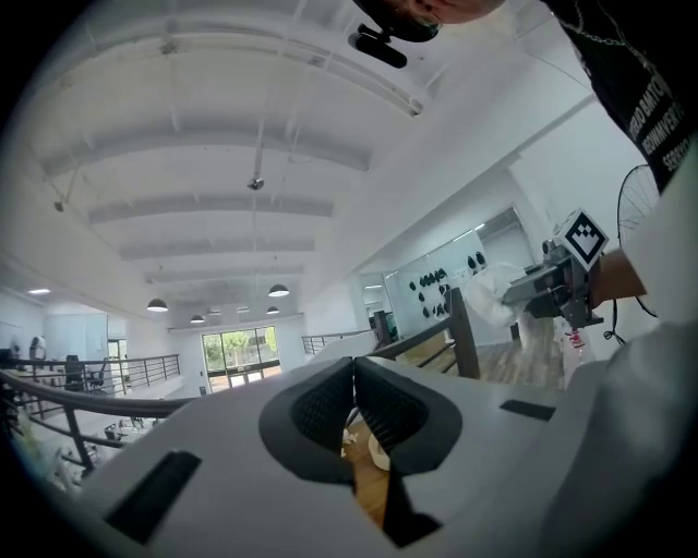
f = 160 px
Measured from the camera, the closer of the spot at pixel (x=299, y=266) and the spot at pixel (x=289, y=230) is the spot at pixel (x=289, y=230).
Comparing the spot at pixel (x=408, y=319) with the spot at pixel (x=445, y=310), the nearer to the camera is the spot at pixel (x=445, y=310).
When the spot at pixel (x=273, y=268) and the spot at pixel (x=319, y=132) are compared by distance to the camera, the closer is the spot at pixel (x=319, y=132).
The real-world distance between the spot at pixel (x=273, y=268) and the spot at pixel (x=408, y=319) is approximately 4.4 m.
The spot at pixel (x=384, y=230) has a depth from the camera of 2.2 m.
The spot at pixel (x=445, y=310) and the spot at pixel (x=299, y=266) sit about 4.6 m from each other.
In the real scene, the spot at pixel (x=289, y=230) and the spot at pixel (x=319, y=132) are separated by 2.5 m, point to point.
